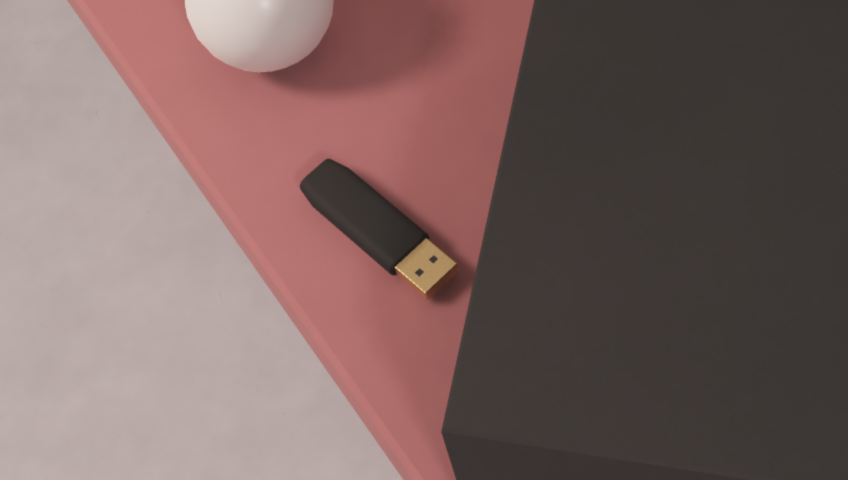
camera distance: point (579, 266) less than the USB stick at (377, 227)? yes
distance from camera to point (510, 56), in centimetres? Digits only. 40.5
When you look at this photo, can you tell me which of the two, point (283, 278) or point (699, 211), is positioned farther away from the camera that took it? point (283, 278)
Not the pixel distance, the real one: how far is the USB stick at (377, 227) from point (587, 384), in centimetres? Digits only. 10.3
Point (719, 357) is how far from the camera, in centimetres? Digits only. 28.7
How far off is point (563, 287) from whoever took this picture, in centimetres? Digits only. 30.0
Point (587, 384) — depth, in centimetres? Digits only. 28.8
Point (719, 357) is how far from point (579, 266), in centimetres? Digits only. 3.6
